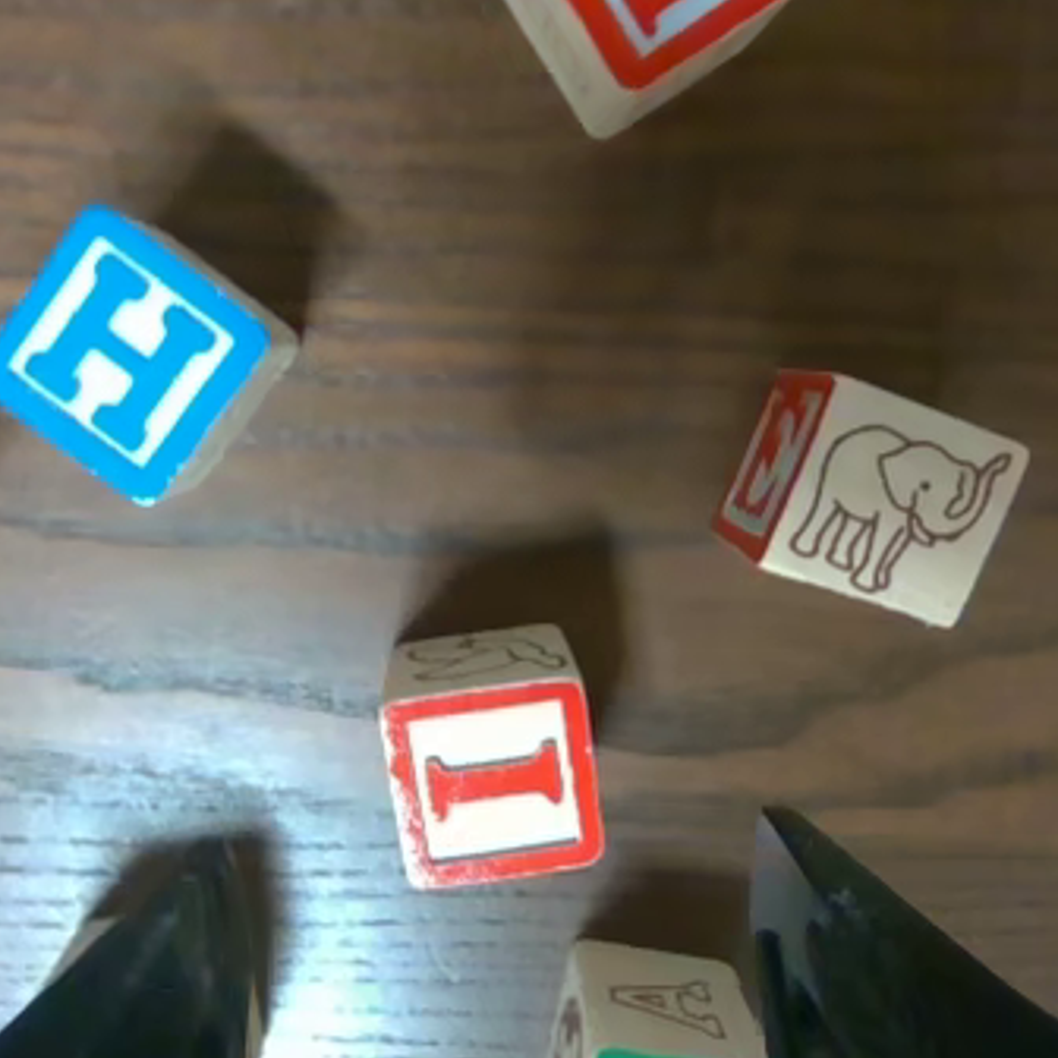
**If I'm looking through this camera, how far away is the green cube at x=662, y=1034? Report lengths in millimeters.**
163

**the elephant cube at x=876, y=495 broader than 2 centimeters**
Yes

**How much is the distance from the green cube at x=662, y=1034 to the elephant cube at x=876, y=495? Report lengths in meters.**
0.092

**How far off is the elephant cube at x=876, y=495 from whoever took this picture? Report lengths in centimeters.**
14.3

